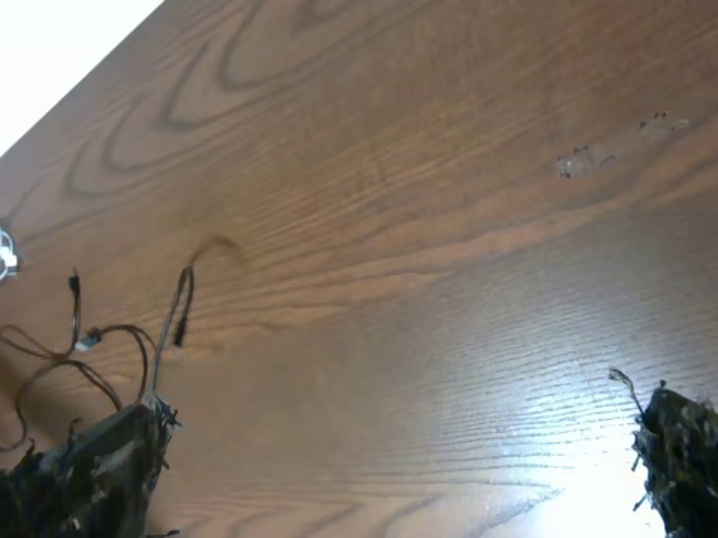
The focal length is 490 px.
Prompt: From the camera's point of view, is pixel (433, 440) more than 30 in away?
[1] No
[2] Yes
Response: 1

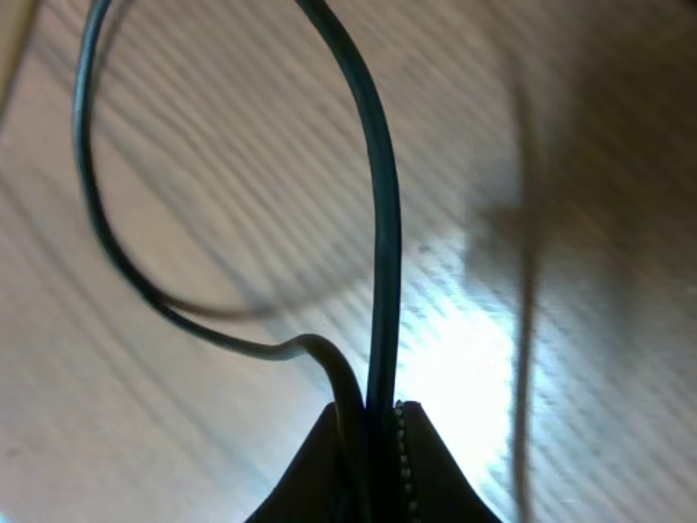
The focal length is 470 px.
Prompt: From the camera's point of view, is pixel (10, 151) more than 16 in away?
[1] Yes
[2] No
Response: 2

